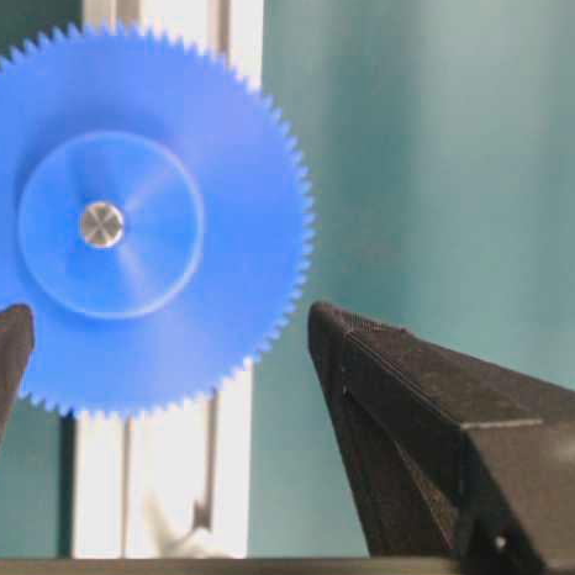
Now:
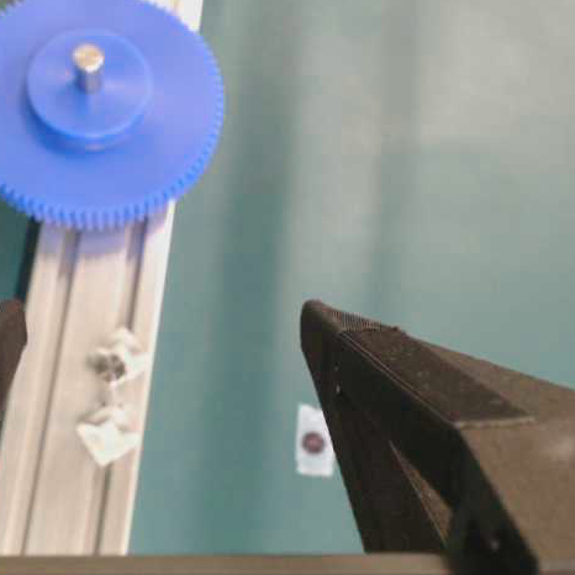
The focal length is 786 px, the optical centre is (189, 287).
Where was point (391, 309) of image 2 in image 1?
hidden
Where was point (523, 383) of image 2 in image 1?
on the gripper
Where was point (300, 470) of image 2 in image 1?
out of view
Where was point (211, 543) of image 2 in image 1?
out of view
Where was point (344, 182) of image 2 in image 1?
[484, 229]
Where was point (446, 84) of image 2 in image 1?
out of view
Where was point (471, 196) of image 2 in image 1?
out of view
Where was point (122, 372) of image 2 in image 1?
out of view
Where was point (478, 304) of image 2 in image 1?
out of view
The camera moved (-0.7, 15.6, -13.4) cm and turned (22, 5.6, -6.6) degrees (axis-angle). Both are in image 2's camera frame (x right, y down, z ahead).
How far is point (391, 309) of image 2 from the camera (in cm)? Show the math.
Match in image 1: hidden, so can't triangulate
Depth ≈ 39.4 cm
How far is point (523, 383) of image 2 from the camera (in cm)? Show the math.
Match in image 1: it moves with the camera, so can't triangulate
Depth ≈ 10.9 cm
